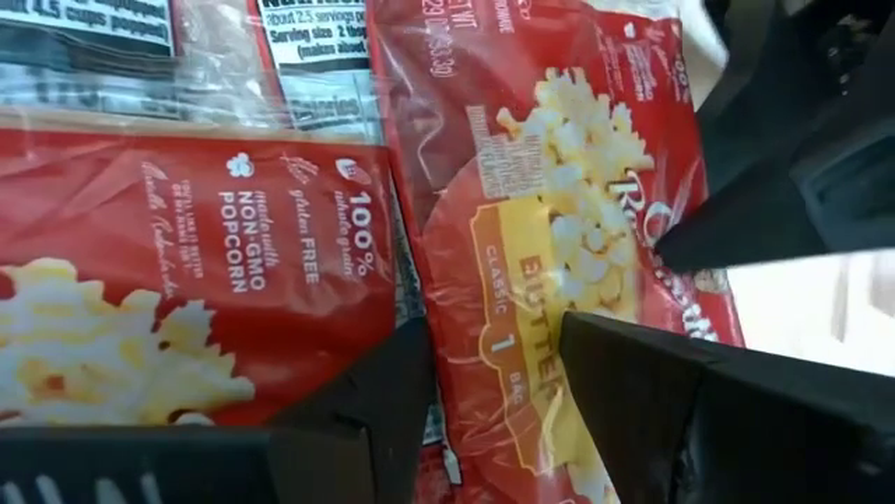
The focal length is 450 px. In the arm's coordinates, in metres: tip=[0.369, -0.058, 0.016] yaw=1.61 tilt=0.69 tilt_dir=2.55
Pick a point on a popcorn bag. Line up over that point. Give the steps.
Popcorn bag: at (541, 135)
Spot straight below the gripper: (493, 335)
Error right in the image ≈ 0.007 m
Error up in the image ≈ 0.047 m
Image right, in the arm's axes = (cos(yaw), sin(yaw)) = (cos(1.61), sin(1.61)) = (-0.039, 0.999)
Image up, in the arm's axes = (-sin(yaw), cos(yaw)) = (-0.999, -0.039)
Move = error right · image right + error up · image up = 0.007 · (-0.039, 0.999) + 0.047 · (-0.999, -0.039) = (-0.047, 0.005) m
New position = tip + move = (0.369, -0.058) + (-0.047, 0.005) = (0.322, -0.053) m
Length of the move = √((-0.047)² + 0.005²) = 0.047 m
Lined up before the move (within 0.02 m)? 0.047 ≥ 0.02, so no
